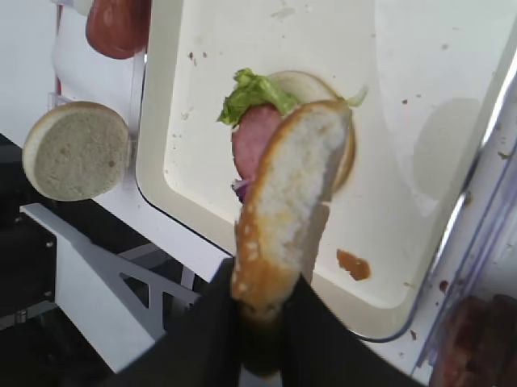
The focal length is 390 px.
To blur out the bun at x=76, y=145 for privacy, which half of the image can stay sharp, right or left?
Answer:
Right
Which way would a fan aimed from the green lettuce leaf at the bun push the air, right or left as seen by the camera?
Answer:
Left
